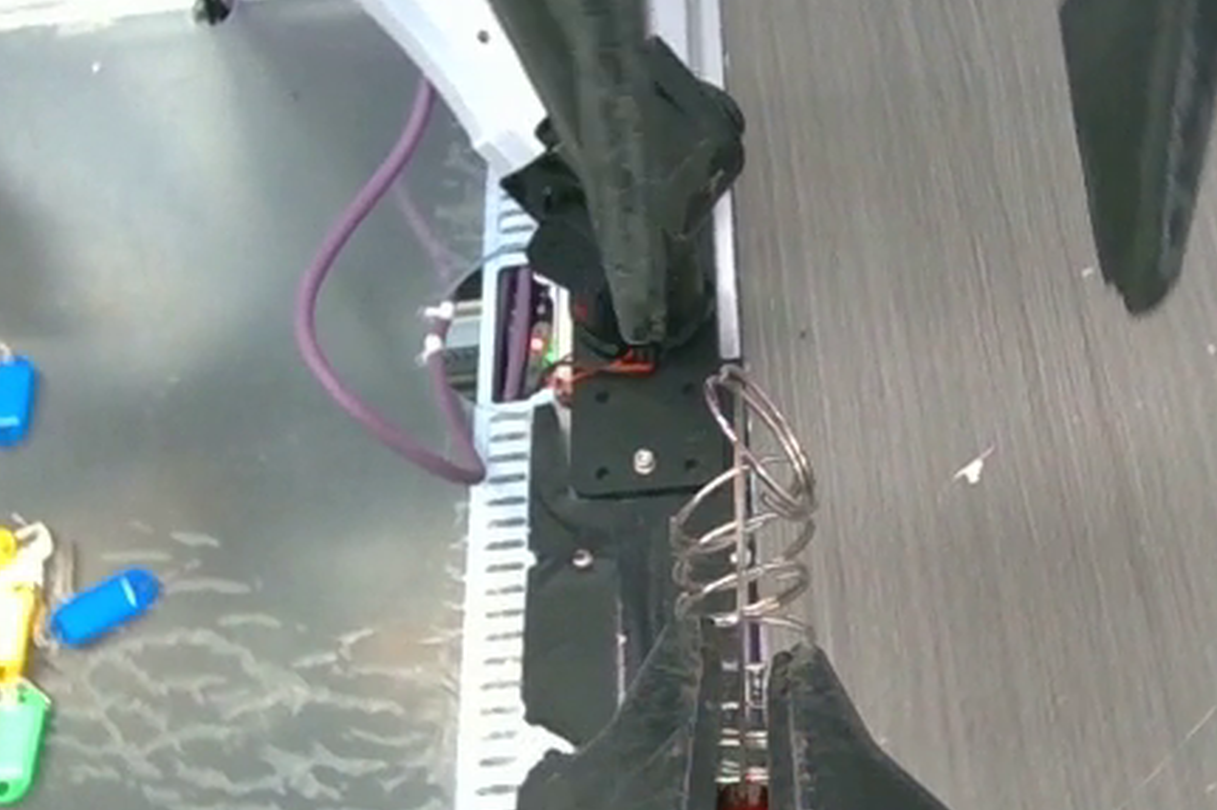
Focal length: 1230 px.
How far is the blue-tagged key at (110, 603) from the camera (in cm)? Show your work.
True span: about 4.9 cm
Opposite edges: (54, 634), (155, 579)
Span in pixels = sqrt((155 - 54)^2 + (634 - 579)^2) = 115 px
Distance from the camera = focal length * true span / span in pixels = 1230 * 4.9 / 115 = 52.4 cm
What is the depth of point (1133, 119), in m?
0.173
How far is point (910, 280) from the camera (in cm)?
59.3
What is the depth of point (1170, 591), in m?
0.516
